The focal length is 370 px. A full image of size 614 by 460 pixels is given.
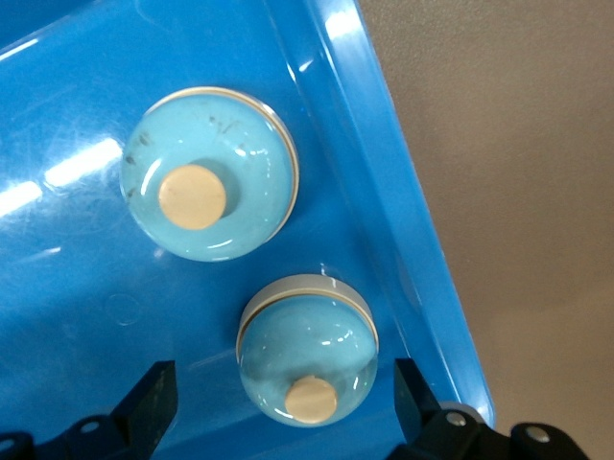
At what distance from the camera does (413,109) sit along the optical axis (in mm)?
144

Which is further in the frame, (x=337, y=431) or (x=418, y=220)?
(x=337, y=431)

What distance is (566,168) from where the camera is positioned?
0.15 metres

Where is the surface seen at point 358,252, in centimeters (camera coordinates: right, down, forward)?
(2.1, 0.9, 16.2)

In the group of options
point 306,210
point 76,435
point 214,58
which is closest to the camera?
point 76,435

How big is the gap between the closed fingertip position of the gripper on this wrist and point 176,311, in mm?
56

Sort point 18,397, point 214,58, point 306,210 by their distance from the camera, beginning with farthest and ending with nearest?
point 18,397 > point 306,210 > point 214,58

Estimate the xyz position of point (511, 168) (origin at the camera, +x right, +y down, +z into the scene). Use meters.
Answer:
(0.084, -0.026, 0.153)

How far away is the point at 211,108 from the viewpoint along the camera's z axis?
11.3 cm

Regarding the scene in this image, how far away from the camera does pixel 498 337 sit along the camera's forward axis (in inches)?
7.12

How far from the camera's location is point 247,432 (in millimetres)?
195

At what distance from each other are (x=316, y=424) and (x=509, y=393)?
0.11 metres

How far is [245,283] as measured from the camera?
167mm

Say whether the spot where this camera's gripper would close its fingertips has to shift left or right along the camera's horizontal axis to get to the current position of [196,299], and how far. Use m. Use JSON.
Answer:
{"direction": "left", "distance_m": 0.041}

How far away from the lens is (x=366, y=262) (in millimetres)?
163

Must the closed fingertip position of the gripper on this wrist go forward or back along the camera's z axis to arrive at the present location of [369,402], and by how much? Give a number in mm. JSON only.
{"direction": "forward", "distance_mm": 24}

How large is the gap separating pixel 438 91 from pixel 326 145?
0.156 ft

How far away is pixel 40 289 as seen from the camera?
16.5 cm

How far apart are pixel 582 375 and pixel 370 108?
0.601ft

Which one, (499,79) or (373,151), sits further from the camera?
(499,79)

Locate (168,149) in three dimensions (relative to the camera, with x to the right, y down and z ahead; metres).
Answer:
(-0.043, -0.025, 0.112)

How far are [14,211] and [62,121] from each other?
4.5 centimetres

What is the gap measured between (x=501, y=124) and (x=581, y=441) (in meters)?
0.19

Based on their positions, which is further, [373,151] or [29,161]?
[29,161]

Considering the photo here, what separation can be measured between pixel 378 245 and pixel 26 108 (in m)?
0.14

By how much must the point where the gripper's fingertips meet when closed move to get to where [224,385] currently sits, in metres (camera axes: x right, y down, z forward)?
(-0.032, 0.018, 0.022)

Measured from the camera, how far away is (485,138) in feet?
0.49
